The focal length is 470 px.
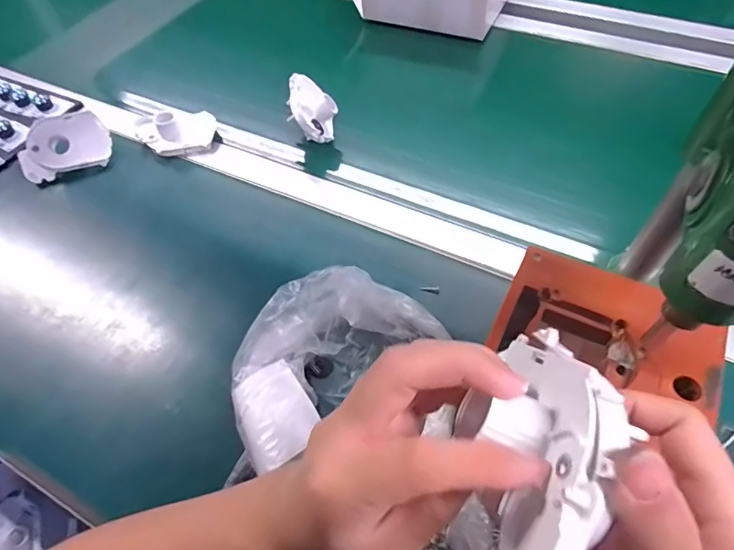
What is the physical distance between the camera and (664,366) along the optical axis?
32.4cm

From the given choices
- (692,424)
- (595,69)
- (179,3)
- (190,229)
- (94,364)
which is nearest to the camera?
(692,424)

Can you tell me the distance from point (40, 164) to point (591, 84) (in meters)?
0.743

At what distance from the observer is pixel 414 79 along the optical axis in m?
0.748

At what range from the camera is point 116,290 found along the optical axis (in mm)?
469

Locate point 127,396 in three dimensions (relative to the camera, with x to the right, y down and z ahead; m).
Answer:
(-0.211, 0.107, 0.414)

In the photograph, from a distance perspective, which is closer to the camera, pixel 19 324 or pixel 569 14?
pixel 19 324

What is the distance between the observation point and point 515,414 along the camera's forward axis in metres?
0.167

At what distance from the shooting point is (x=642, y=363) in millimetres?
331

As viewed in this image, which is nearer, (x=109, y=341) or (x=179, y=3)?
(x=109, y=341)

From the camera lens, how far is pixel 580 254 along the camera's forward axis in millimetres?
511

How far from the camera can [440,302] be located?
0.441 metres

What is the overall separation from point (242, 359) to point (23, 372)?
21.5 cm

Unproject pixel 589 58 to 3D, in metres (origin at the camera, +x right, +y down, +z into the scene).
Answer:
(0.326, -0.316, 0.686)

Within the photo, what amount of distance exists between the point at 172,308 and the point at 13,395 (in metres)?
0.148

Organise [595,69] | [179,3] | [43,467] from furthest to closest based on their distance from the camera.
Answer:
[179,3], [595,69], [43,467]

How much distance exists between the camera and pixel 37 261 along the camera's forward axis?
0.494 meters

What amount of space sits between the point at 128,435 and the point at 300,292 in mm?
187

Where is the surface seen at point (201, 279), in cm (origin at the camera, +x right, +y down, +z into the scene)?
(-17.1, 0.5, 48.5)

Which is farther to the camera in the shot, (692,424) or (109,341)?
(109,341)

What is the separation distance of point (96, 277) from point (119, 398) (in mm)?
135

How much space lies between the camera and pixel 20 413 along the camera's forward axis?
1.320 ft

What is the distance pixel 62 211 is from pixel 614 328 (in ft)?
1.874
